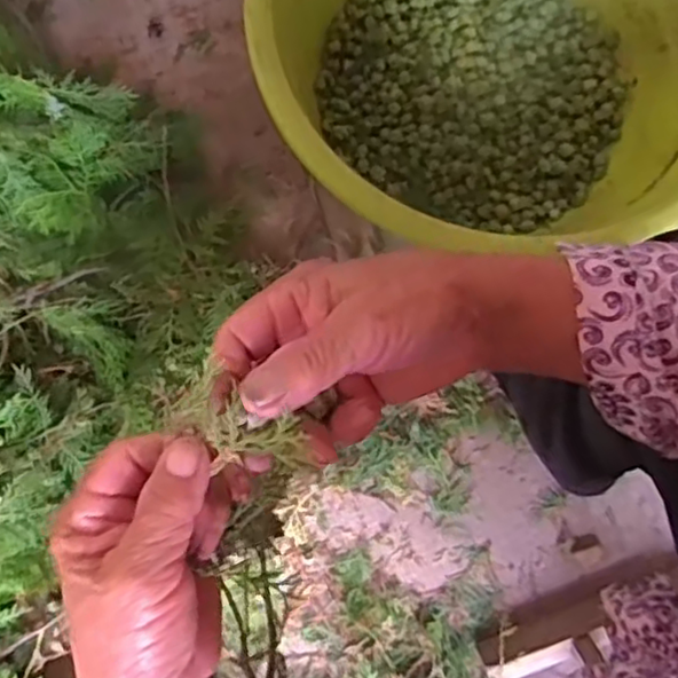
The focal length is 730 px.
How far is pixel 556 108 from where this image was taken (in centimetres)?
75.5

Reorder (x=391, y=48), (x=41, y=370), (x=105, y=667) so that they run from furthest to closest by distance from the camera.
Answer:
(x=391, y=48), (x=41, y=370), (x=105, y=667)

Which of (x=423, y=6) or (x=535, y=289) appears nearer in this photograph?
(x=535, y=289)

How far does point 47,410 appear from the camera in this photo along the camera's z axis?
2.133 ft

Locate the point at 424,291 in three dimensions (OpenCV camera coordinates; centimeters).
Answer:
(3.3, -2.0, 28.8)

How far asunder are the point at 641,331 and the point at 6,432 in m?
0.536

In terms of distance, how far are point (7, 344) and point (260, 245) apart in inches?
10.49

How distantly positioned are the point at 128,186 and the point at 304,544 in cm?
40.2

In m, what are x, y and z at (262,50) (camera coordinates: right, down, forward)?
(-0.064, -0.242, 0.585)

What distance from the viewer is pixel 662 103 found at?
723mm

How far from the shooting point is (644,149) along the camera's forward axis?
722 millimetres

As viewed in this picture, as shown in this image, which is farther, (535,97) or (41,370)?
(535,97)

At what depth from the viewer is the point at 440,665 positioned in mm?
712

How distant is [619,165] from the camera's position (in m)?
0.748

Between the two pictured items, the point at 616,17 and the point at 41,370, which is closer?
the point at 41,370

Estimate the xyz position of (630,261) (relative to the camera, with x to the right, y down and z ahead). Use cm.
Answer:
(12.4, -3.4, 31.5)

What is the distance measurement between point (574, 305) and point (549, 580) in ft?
1.670

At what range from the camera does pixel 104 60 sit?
77.0 cm

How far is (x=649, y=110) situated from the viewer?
73.7cm

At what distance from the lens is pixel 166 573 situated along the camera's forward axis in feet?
0.909

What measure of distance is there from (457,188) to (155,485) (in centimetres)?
54.1

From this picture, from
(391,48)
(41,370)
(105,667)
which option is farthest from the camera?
(391,48)

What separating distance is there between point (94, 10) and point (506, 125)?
1.553 feet
